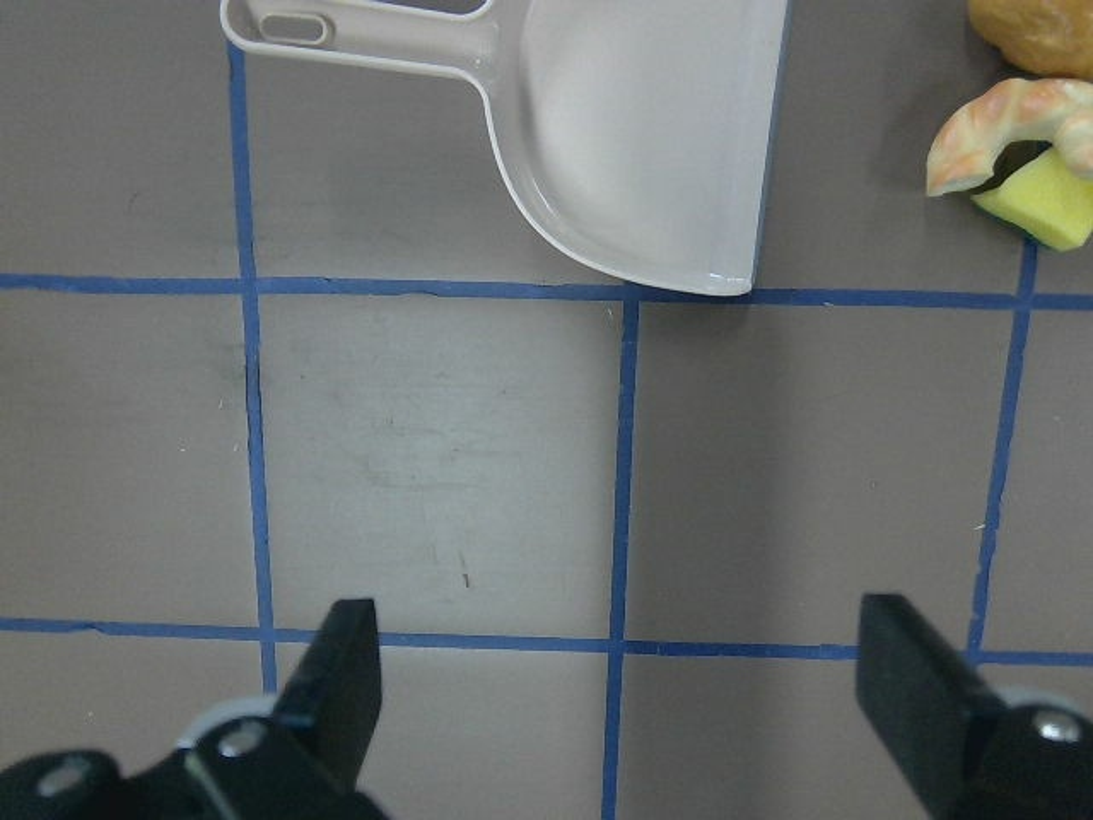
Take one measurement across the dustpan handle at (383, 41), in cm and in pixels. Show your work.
Actual size ≈ 12.7 cm
Edges: (233, 41), (496, 41)
Size in pixels = 496 - 233 = 263 px
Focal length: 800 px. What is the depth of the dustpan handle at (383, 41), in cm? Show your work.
Depth = focal length · actual size / size in pixels = 800 · 12.7 / 263 = 38.6 cm
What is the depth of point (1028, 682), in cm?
53.3
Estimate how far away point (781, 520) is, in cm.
51.6
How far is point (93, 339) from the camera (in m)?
0.506
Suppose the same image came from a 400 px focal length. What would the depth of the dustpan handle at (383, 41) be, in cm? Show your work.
Depth = focal length · actual size / size in pixels = 400 · 12.7 / 263 = 19.3 cm
